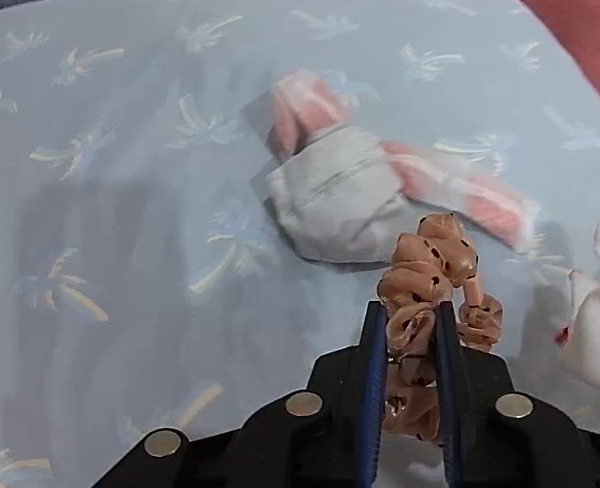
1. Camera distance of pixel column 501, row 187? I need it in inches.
9.5 inches
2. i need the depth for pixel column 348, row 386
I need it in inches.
3.5 inches
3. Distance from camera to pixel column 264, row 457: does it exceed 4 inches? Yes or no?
no
